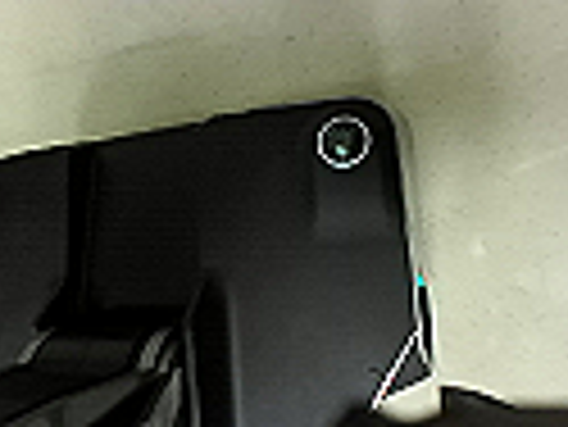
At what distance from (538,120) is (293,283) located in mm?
482

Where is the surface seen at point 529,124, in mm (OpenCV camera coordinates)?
(369, -135, 660)

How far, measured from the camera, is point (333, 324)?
42.8 centimetres

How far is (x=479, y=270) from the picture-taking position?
672mm

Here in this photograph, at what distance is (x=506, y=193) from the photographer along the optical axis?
0.665 m

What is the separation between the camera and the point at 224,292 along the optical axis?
17.70 inches

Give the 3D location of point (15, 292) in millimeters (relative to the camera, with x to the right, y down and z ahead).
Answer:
(-366, 109, 527)

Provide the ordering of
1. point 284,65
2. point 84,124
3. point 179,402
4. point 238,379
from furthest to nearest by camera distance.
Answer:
point 84,124 → point 284,65 → point 238,379 → point 179,402

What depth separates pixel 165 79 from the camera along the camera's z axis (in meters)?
0.797

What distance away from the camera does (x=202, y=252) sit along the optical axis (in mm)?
460

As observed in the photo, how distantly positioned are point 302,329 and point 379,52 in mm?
501

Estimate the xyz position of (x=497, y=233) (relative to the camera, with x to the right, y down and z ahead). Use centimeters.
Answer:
(32.7, 3.2, 66.8)

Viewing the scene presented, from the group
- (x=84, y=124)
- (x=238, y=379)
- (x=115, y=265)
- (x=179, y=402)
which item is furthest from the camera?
(x=84, y=124)

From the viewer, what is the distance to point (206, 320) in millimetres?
449

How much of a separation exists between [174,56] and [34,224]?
17.14 inches

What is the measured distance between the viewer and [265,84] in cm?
75.3

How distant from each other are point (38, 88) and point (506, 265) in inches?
38.38

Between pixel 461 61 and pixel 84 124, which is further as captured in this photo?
pixel 84 124

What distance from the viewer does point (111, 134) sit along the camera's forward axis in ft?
2.705

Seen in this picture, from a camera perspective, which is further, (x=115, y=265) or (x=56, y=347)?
(x=115, y=265)

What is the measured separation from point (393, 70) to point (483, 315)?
16.54 inches

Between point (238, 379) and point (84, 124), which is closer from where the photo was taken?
point (238, 379)

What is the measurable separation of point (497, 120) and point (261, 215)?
0.441 metres
